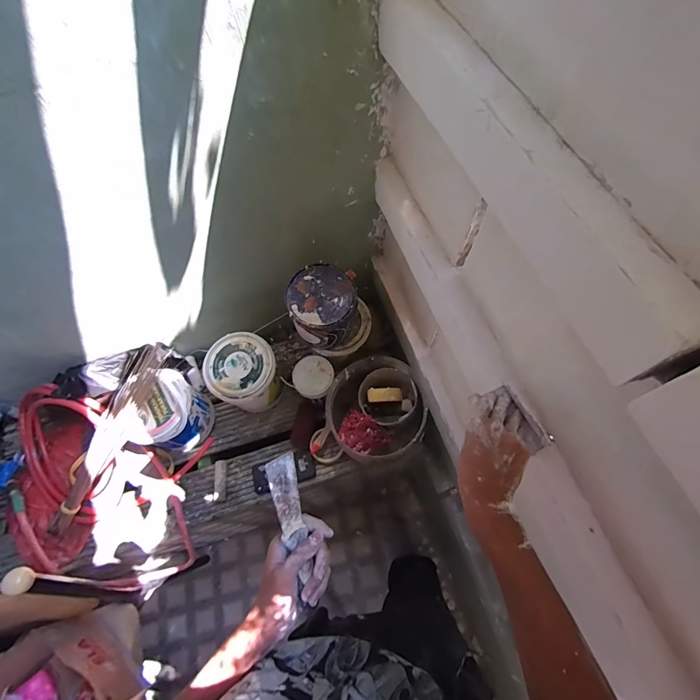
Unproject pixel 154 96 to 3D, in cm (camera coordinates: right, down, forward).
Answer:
(-27.8, -36.0, 53.0)

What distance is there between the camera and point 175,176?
2.115 ft

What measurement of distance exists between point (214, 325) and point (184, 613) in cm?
102.8

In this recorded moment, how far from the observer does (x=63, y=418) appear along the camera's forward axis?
41.00 inches

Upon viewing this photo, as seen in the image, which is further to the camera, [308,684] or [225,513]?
[225,513]

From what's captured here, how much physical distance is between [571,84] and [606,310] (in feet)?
0.641

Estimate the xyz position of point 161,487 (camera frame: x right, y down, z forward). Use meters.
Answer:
(-0.494, 0.362, 0.979)

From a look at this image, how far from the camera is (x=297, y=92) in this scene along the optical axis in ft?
1.930

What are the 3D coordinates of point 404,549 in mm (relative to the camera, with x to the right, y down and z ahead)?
(203, 744, 1389)

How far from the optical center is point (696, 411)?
0.818 ft

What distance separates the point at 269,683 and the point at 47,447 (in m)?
1.011

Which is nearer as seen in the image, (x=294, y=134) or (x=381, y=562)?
(x=294, y=134)

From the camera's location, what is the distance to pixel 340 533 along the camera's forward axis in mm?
1391

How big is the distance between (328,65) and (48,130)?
1.358 ft

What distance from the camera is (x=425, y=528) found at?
1424mm

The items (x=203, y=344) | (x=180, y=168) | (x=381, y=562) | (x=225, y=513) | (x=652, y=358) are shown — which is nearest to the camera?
(x=652, y=358)

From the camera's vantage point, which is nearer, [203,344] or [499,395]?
[499,395]

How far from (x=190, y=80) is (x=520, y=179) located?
18.94 inches

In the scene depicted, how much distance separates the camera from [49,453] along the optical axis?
1.029 meters

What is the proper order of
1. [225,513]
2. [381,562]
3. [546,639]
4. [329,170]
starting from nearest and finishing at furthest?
[546,639] → [329,170] → [225,513] → [381,562]

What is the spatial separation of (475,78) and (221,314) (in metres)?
0.836

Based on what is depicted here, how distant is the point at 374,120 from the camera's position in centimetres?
66.1

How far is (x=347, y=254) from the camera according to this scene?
3.124 feet
